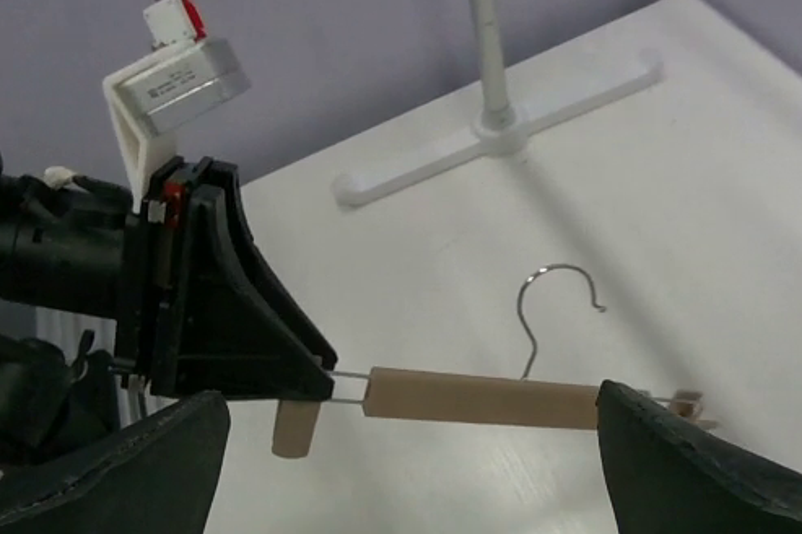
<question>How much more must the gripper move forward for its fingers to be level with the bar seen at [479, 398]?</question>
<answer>111 mm</answer>
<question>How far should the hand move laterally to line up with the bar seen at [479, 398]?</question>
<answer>Right: 31 mm</answer>
